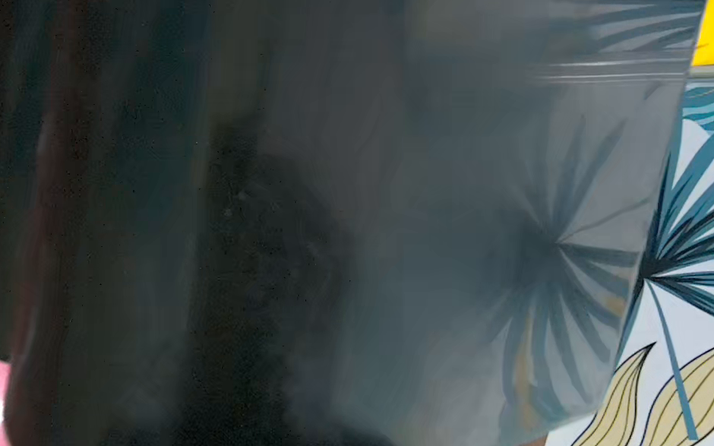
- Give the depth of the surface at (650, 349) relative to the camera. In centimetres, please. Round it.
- 81cm
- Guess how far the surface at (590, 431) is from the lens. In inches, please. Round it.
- 32in
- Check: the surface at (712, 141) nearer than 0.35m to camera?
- no
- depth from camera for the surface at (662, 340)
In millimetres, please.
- 801mm
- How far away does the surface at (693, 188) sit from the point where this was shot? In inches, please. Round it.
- 33in
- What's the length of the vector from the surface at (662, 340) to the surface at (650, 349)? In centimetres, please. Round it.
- 2cm
